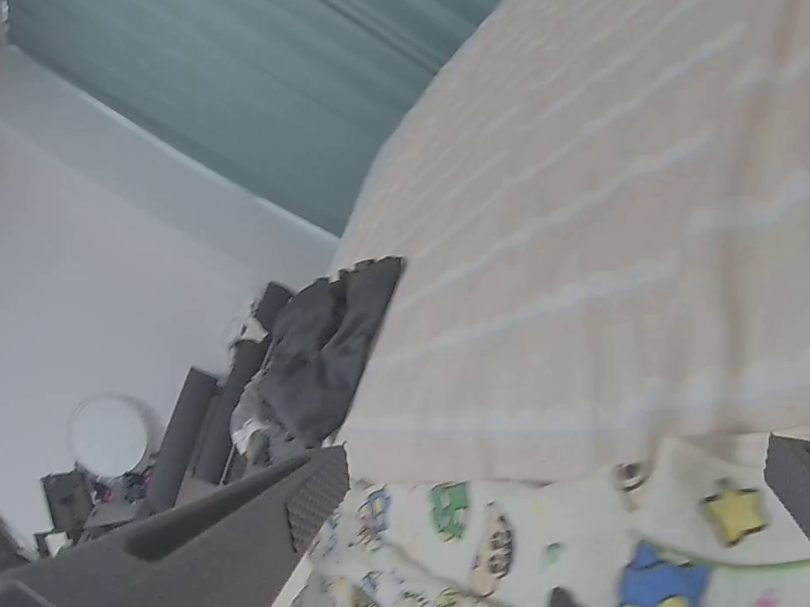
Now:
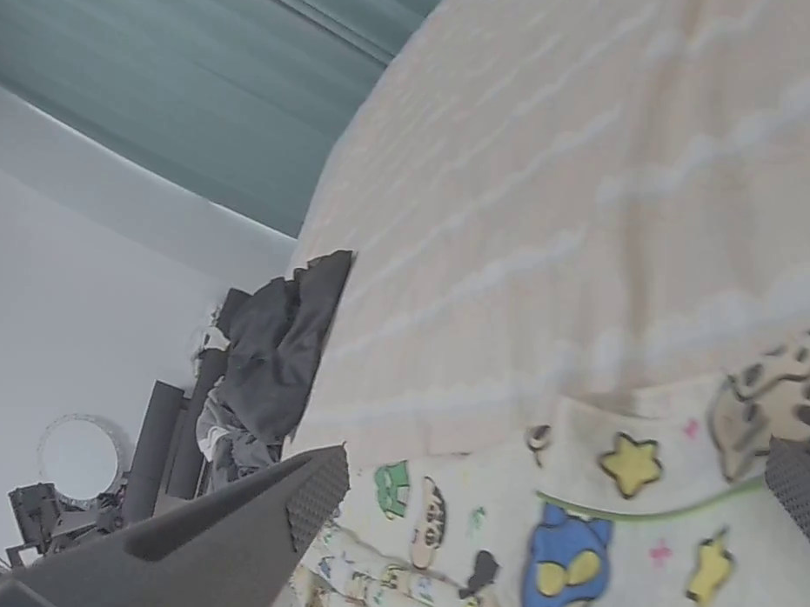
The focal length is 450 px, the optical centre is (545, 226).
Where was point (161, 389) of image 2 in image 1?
[195, 375]
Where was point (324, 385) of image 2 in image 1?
[369, 392]
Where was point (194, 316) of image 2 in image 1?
[233, 306]
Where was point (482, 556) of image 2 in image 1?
[559, 591]
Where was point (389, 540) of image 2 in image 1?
[444, 562]
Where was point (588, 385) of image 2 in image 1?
[682, 425]
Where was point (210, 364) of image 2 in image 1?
[246, 356]
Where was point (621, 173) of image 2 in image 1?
[715, 205]
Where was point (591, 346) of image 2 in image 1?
[685, 385]
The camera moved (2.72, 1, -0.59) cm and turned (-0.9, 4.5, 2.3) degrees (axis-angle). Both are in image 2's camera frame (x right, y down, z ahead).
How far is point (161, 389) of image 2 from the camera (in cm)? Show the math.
Same point in image 1: (195, 375)
Lens distortion: too large to triangulate
Depth ≈ 185.5 cm
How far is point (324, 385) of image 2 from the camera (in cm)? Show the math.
Same point in image 1: (369, 392)
Lens distortion: too large to triangulate
Depth ≈ 50.3 cm
